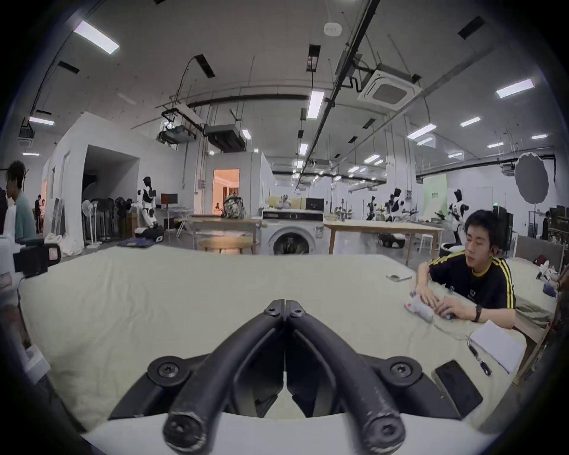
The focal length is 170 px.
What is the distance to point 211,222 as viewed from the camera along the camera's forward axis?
1.660 metres

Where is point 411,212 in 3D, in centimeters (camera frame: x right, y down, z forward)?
(330.9, -38.9, 357.5)

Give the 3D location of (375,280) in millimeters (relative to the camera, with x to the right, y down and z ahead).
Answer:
(426, 247, 693)

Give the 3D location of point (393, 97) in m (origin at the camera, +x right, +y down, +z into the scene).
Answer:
(2.171, -2.587, 2.214)

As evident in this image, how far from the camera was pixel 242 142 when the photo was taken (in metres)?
5.773

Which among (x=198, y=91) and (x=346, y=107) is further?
(x=346, y=107)

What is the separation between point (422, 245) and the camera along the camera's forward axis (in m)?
3.396

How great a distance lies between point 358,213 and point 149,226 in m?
7.533

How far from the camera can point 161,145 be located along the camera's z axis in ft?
14.264

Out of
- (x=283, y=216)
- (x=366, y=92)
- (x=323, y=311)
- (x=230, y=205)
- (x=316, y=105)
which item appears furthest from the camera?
(x=316, y=105)

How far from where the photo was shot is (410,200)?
5261 millimetres

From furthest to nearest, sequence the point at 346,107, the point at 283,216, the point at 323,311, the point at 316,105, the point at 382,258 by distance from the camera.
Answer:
the point at 346,107 > the point at 316,105 > the point at 283,216 > the point at 382,258 > the point at 323,311

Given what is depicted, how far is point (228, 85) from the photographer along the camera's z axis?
135.01 inches

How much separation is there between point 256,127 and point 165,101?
3.775 m

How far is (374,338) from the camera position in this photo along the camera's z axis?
13.12 inches

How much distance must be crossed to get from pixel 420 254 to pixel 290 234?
3.431 meters

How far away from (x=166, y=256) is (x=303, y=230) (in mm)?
1161

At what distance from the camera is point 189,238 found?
4.078m

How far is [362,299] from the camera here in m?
0.533

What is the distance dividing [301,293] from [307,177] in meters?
7.252

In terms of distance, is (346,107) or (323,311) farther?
(346,107)

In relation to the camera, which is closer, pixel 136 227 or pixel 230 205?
pixel 230 205

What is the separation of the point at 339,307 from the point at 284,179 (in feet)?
24.263
